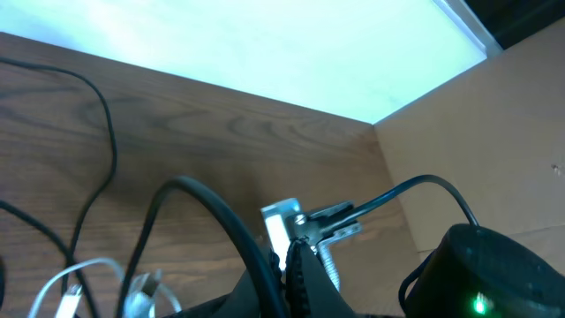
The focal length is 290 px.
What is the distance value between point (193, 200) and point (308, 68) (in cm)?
35.1

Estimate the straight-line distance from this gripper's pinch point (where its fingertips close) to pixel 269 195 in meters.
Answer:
0.457

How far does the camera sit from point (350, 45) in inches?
21.89

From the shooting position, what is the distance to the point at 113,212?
36.9 cm

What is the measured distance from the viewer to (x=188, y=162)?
0.467 meters

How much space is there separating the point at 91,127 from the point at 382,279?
25.68 inches

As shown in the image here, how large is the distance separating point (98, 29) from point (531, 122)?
840 mm

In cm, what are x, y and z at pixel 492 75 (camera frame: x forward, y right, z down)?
(68.2, 49.9, -20.2)

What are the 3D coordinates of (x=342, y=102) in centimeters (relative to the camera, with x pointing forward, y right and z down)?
(76.7, 15.4, -15.3)

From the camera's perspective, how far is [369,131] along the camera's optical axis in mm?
921

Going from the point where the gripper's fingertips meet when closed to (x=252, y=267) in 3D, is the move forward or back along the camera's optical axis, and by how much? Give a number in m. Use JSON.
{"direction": "back", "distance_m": 0.023}

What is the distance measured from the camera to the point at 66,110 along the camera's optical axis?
14.95 inches

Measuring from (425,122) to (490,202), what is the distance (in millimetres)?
263

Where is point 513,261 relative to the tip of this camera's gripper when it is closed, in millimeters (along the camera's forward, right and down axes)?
(52, 120, 19)

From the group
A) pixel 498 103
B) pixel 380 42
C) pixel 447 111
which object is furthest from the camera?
pixel 447 111

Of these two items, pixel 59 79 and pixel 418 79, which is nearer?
pixel 59 79

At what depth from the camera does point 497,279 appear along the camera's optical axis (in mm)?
132

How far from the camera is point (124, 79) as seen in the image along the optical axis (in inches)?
17.75

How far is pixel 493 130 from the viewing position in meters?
0.678

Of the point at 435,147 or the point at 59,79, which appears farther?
the point at 435,147

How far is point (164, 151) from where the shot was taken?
17.61 inches

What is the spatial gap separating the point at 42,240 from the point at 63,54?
0.263 m

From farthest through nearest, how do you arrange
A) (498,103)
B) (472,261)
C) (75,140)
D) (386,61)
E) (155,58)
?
(498,103) → (386,61) → (155,58) → (75,140) → (472,261)

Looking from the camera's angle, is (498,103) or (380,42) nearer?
(380,42)

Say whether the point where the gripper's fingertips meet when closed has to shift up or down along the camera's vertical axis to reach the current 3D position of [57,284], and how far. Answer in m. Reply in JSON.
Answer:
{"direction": "down", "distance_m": 0.102}

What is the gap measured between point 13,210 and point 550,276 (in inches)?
18.06

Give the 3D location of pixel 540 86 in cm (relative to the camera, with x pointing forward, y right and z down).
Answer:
(61.1, 55.2, -15.8)
